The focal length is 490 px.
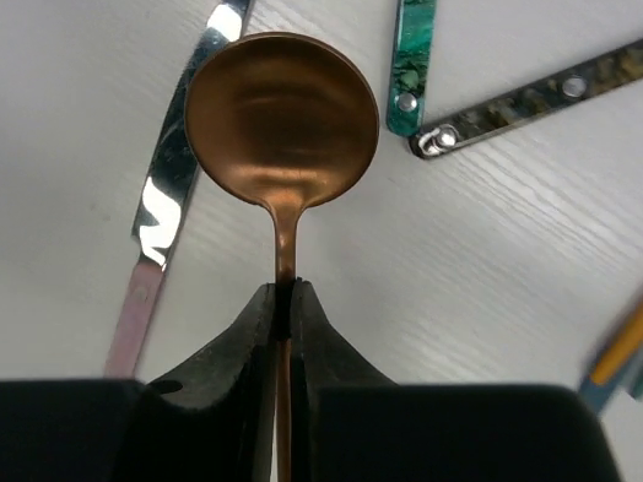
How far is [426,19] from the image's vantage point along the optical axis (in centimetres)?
15.8

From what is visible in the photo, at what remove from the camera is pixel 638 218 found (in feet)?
0.59

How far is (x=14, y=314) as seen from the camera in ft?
0.64

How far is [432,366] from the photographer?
198mm

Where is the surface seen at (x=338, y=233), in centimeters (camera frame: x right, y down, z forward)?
(0.6, -0.3, 18.5)

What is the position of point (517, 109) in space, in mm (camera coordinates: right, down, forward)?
(67, -45, 167)

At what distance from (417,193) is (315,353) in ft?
0.34

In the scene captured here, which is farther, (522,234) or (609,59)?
(522,234)

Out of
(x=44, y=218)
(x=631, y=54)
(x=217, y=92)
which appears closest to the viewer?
(x=217, y=92)

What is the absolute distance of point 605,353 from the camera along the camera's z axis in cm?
19.5

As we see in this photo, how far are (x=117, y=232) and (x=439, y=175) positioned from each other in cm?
12.5

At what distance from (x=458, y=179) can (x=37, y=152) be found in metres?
0.16

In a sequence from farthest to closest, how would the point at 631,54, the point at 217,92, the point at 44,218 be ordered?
1. the point at 44,218
2. the point at 631,54
3. the point at 217,92

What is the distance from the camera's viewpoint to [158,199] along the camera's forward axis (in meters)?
0.18

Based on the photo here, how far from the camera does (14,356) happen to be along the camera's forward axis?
0.660ft

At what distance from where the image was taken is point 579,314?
191 mm

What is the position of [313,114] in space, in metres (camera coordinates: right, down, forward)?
(-0.002, -0.033, 0.128)

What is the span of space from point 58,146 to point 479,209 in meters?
0.16

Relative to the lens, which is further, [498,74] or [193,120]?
[498,74]

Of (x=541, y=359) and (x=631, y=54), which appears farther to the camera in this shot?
(x=541, y=359)

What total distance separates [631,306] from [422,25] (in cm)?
13.3

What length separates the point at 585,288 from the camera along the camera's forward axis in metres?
0.19

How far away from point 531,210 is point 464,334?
0.05 metres
